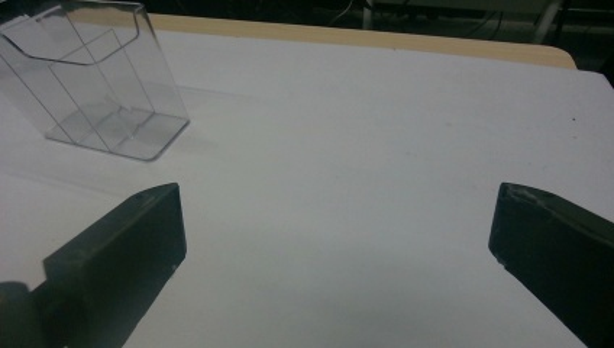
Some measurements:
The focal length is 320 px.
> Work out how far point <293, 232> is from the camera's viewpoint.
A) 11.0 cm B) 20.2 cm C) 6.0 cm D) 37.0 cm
B
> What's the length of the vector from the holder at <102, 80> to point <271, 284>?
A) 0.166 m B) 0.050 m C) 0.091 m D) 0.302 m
A
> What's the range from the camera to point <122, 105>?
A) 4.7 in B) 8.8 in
B
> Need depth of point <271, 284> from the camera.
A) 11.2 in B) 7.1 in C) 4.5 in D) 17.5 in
B
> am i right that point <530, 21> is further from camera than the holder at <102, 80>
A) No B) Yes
B
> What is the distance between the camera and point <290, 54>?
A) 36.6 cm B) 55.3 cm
A
